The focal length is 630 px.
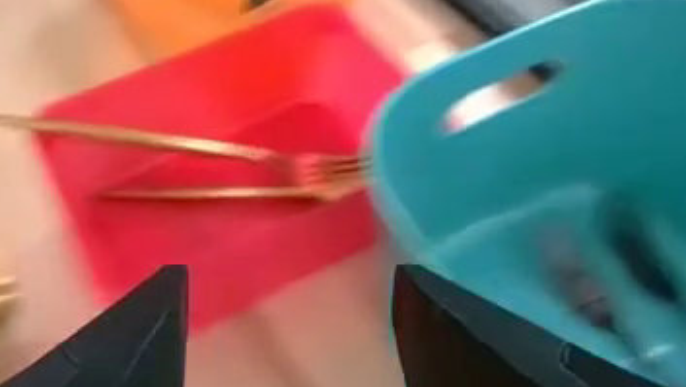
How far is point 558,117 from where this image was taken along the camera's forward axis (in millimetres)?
320

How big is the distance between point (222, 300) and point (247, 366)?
34 millimetres

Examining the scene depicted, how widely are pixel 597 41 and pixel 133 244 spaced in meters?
0.25

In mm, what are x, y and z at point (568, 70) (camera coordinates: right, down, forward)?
(99, -55, 300)

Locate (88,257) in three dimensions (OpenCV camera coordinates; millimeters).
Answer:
(-121, 30, 286)

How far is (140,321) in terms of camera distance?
0.08m

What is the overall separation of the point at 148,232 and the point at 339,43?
6.07 inches

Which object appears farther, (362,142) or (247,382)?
(362,142)

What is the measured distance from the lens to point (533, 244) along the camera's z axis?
0.35 meters

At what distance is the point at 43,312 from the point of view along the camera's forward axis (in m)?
0.31

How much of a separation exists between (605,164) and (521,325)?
0.940 ft

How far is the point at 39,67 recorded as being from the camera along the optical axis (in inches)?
16.46

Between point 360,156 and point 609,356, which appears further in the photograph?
point 360,156

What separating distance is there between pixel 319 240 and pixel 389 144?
77 millimetres

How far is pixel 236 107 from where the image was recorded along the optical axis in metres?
0.38

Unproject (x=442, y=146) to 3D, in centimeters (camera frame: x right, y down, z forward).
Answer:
(4.2, -2.1, 29.0)

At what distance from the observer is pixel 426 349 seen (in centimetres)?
9.8

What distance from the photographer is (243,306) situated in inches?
12.52

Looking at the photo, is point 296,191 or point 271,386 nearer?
point 271,386

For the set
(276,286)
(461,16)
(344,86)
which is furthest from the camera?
(461,16)

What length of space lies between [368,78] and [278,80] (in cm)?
5.7

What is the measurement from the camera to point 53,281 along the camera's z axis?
32.2cm

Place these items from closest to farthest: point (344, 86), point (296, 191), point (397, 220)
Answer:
point (397, 220)
point (296, 191)
point (344, 86)
